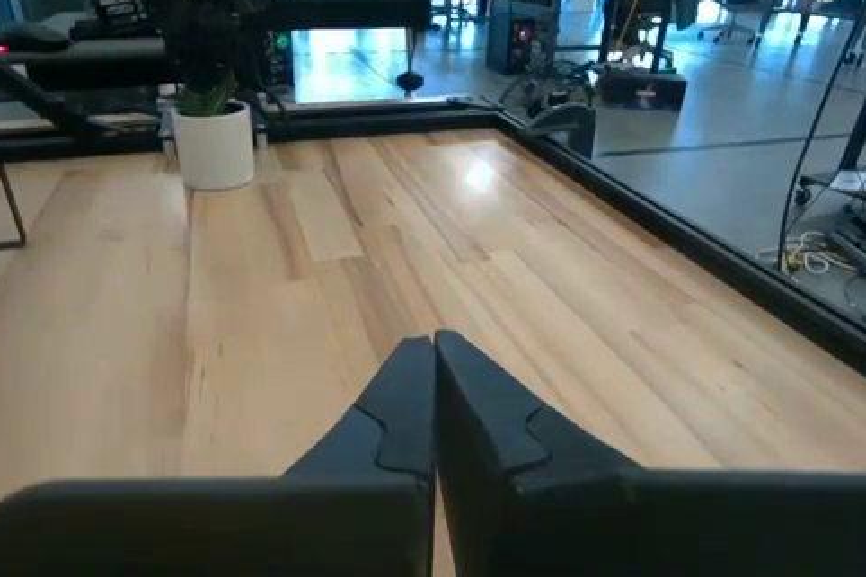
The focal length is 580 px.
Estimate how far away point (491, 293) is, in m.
0.423
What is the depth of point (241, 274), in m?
0.446
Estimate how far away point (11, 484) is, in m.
0.272
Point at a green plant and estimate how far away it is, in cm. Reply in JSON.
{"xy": [207, 101], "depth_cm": 57.7}
